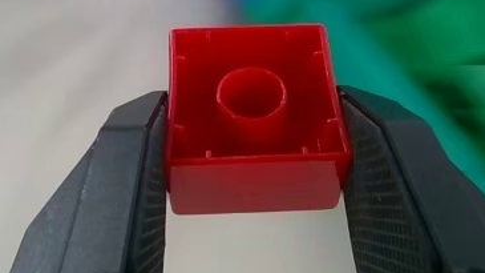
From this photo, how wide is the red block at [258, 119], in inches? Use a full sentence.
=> The real width of the red block at [258, 119] is roughly 1.2in.
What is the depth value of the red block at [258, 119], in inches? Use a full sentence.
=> The camera's distance to the red block at [258, 119] comes out to 3.4in.
